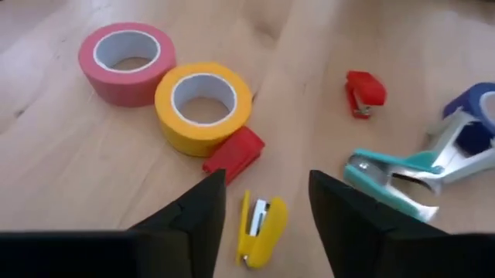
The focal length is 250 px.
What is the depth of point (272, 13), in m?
0.251
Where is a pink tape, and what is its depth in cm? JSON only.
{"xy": [127, 62], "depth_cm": 19.4}
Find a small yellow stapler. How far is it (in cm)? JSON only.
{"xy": [259, 224], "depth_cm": 13.7}
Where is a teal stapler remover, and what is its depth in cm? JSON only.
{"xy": [374, 184], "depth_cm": 15.7}
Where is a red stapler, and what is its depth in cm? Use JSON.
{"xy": [234, 154], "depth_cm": 15.1}
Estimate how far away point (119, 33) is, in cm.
17.6
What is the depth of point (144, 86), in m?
0.163
